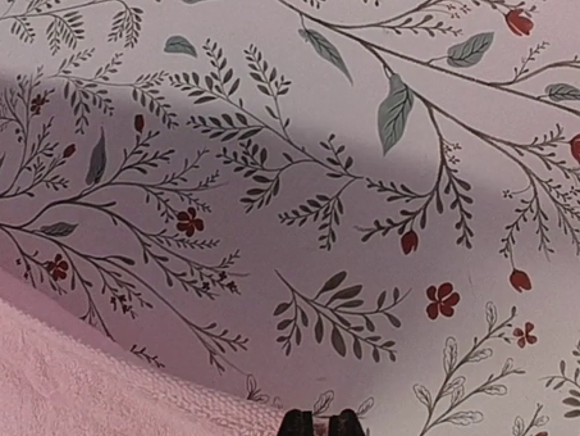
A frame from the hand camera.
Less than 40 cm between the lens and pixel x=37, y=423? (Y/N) Y
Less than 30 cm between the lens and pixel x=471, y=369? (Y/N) Y
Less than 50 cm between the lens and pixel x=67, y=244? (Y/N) Y
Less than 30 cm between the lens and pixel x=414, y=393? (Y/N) Y
